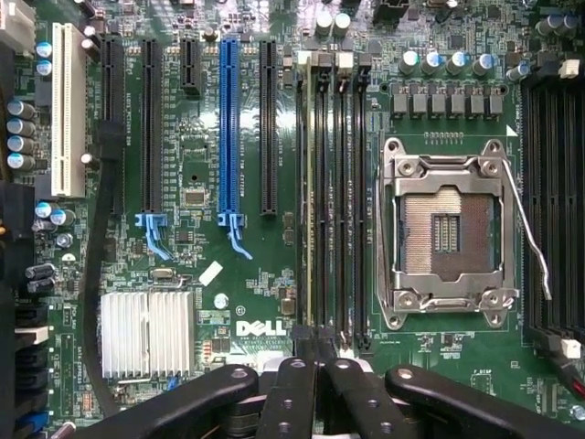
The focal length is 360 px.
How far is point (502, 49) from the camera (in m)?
0.198
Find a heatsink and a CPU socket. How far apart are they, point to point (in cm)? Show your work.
Heatsink: pixel (147, 326), depth ≈ 18.4 cm
CPU socket: pixel (445, 235), depth ≈ 19.4 cm
Gap across the image ≈ 16.4 cm
Depth gap = 19.4 − 18.4 = 1.0 cm
Distance = √(gap across the image² + depth gap²) = √(16.4² + 1.0²) = 16.4 cm
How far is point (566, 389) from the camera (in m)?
0.197
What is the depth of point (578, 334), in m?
0.186
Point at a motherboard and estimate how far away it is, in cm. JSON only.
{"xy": [232, 173], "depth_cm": 18.5}
